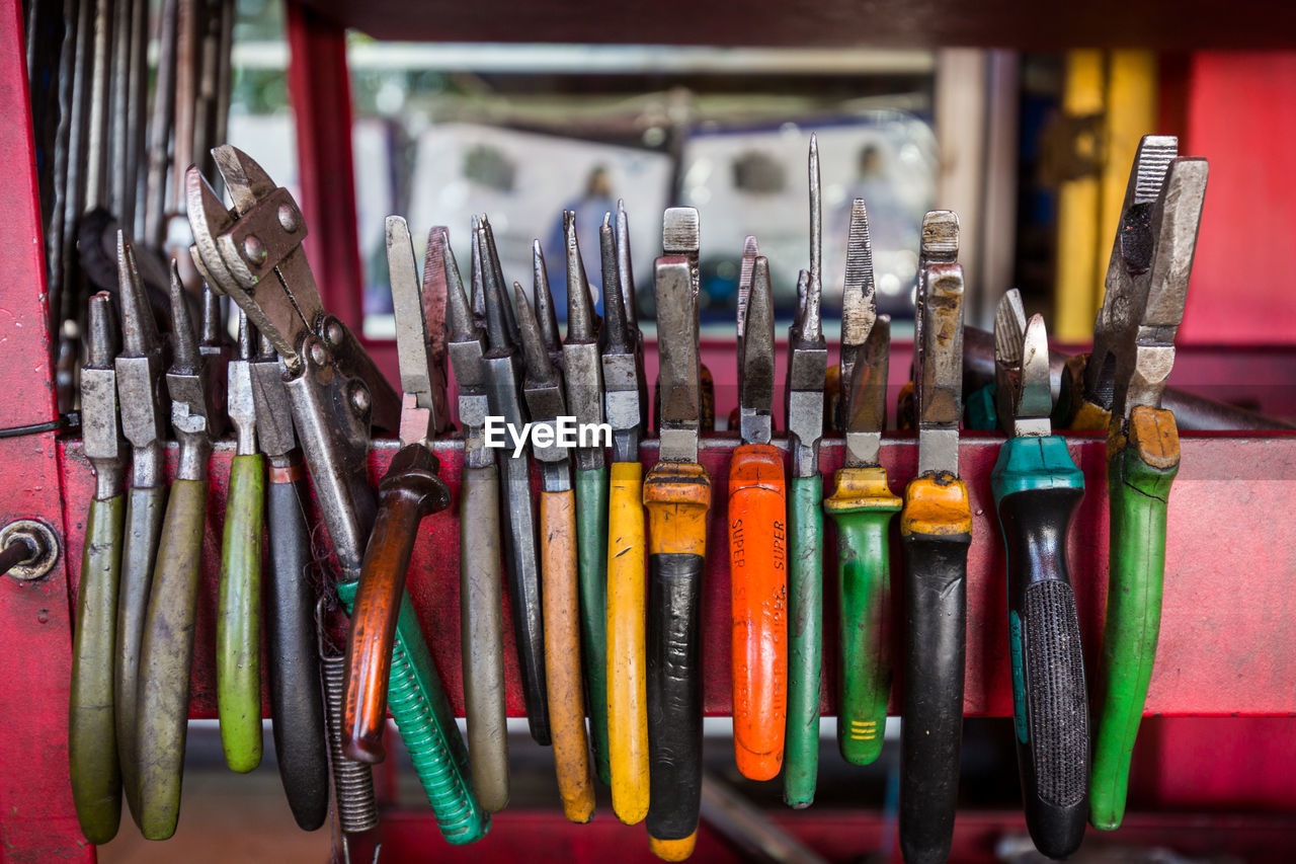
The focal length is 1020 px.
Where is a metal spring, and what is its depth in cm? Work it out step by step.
Location: (343, 767)
Edge pixels: (327, 654), (359, 832)
Apparent size = √((359 − 327)² + (832 − 654)²) = 181 px
Actual size ≈ 5.7 cm
Distance from the camera = focal length × actual size ÷ apparent size = 1020 × 5.7 ÷ 181 = 32.1 cm
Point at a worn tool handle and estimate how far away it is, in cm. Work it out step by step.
Location: (1132, 597)
Edge pixels: (1109, 827), (1151, 410)
Apparent size = √((1151 − 1109)² + (827 − 410)²) = 419 px
Actual size ≈ 12.1 cm
Distance from the camera = focal length × actual size ÷ apparent size = 1020 × 12.1 ÷ 419 = 29.5 cm
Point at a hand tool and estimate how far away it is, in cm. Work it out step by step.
Location: (1135, 436)
Edge pixels: (1110, 826), (1151, 135)
Apparent size = √((1151 − 1110)² + (826 − 135)²) = 692 px
Actual size ≈ 19.9 cm
Distance from the camera = focal length × actual size ÷ apparent size = 1020 × 19.9 ÷ 692 = 29.3 cm
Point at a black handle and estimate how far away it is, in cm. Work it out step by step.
Location: (1046, 670)
Edge pixels: (1036, 490), (1059, 856)
Apparent size = √((1059 − 1036)² + (856 − 490)²) = 367 px
Actual size ≈ 10.4 cm
Distance from the camera = focal length × actual size ÷ apparent size = 1020 × 10.4 ÷ 367 = 28.9 cm
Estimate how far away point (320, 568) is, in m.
0.306
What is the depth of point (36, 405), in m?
0.320
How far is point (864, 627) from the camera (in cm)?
30.1
